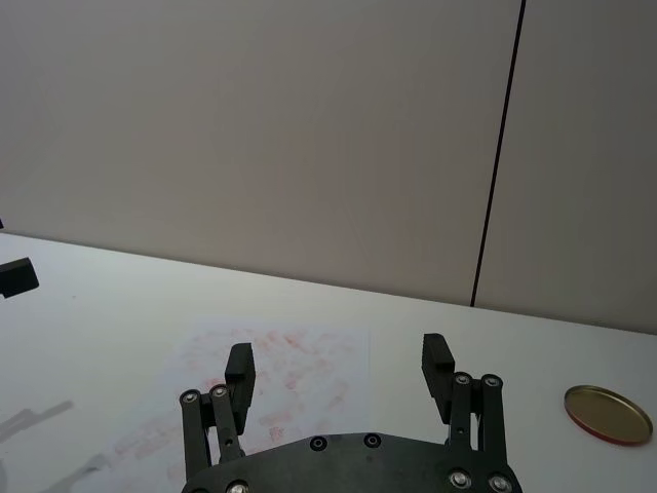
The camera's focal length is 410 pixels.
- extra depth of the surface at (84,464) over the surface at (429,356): 14.7 centimeters
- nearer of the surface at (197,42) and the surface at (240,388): the surface at (240,388)
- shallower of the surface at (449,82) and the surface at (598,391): the surface at (598,391)
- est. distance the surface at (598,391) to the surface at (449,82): 34.4 centimeters
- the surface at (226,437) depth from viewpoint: 11.8 centimeters
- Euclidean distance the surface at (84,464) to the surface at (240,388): 24.8 centimeters
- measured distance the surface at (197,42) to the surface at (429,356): 49.8 centimeters
